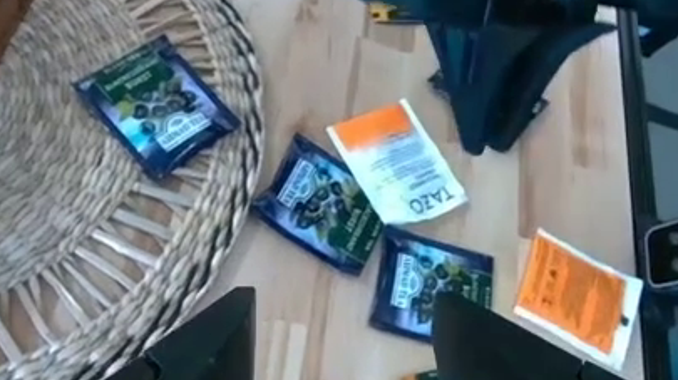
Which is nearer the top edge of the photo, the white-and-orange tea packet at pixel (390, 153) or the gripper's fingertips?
The white-and-orange tea packet at pixel (390, 153) is closer to the top edge than the gripper's fingertips.

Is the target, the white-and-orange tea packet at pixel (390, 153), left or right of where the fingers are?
It's right for the white-and-orange tea packet at pixel (390, 153).

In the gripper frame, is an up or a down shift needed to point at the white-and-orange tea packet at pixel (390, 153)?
For pointing at the white-and-orange tea packet at pixel (390, 153), the required vertical shift in the gripper's own frame is down.

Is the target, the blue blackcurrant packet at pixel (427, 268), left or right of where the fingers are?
It's right for the blue blackcurrant packet at pixel (427, 268).

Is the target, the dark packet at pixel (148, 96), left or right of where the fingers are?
It's left for the dark packet at pixel (148, 96).

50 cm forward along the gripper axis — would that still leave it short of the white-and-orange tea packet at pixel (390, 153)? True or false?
False.

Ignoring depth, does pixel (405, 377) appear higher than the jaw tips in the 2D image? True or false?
False.

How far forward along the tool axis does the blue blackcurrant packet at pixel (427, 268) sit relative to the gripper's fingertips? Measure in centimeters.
Roughly 20.5 cm ahead of the tips.

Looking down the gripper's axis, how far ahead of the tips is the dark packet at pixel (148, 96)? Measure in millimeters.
225 mm more.

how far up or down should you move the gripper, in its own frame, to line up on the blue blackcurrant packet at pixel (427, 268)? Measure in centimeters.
In the end effector's frame, the vertical correction needed to align with the blue blackcurrant packet at pixel (427, 268) is 8.3 cm down.

